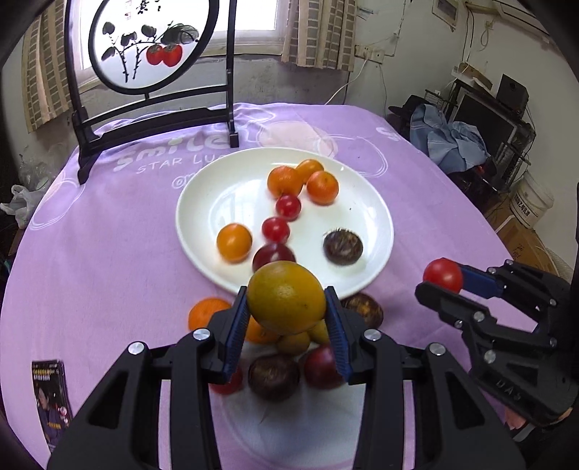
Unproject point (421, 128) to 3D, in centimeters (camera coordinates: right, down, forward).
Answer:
(67.7, -54.9, 86.8)

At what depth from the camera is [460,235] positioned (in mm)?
292

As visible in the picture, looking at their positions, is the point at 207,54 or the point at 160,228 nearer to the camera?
the point at 160,228

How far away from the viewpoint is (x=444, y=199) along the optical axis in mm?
347

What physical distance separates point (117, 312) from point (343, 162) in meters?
0.405

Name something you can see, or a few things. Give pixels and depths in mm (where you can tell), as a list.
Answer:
- phone (49,398)
- yellow-orange citrus fruit (286,298): 96 mm

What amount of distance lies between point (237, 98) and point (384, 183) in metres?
0.902

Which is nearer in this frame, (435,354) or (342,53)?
(435,354)

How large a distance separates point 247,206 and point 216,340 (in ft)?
0.713

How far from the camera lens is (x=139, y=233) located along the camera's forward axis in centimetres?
24.0

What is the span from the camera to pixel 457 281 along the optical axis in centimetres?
11.4

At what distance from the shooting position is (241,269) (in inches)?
8.55

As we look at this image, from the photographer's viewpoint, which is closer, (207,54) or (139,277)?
(139,277)

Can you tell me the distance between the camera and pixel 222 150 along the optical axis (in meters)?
0.374

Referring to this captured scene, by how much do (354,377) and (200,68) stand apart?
3.675 ft

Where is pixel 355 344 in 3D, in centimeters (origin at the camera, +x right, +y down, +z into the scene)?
(2.6, 4.0, 7.4)

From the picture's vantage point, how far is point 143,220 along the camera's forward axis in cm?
25.3

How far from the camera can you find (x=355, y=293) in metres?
0.197
